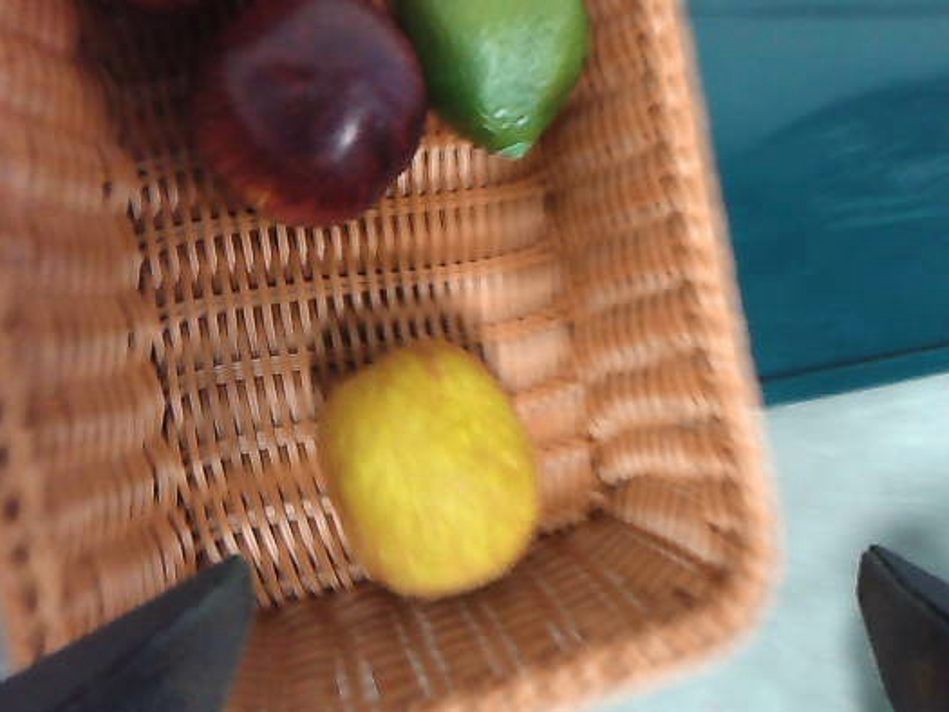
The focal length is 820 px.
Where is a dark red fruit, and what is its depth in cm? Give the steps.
Pixel: (311, 91)
Opposite edges: (235, 190), (386, 18)
Apparent span = √((386 − 235)² + (190 − 18)²) = 229 px
Actual span ≈ 6.1 cm
Depth = focal length × actual span ÷ apparent span = 820 × 6.1 ÷ 229 = 21.8 cm
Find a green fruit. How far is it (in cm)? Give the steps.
Pixel: (492, 13)
Opposite edges: (418, 49), (586, 49)
Apparent span = 586 − 418 = 168 px
Actual span ≈ 5.0 cm
Depth = focal length × actual span ÷ apparent span = 820 × 5.0 ÷ 168 = 24.4 cm
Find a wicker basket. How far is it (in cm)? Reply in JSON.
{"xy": [161, 331], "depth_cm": 24.2}
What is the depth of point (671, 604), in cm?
23.9
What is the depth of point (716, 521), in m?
0.246
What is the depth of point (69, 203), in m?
0.216
